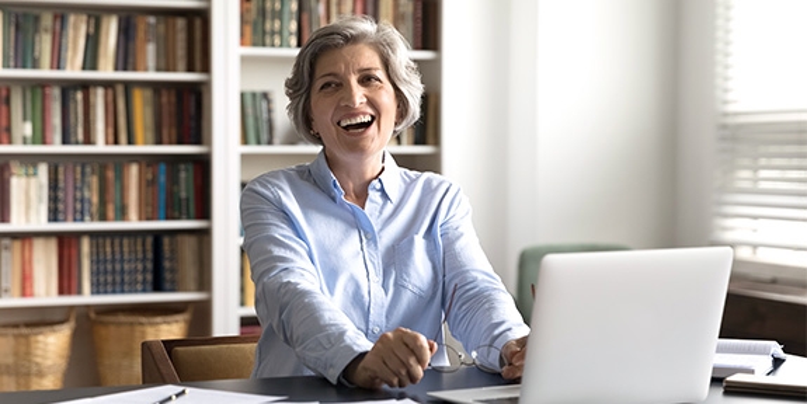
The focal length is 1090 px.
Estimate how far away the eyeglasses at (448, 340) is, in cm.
193.4
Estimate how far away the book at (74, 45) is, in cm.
410.5
